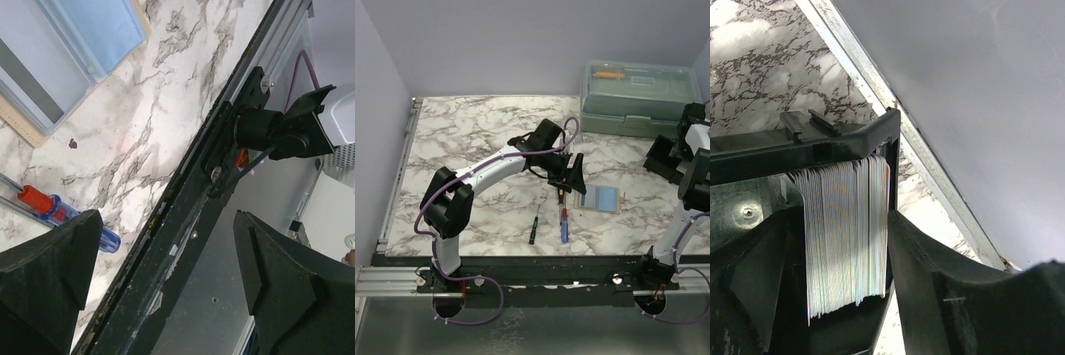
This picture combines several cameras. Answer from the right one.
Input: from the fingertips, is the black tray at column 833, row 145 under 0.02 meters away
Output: nope
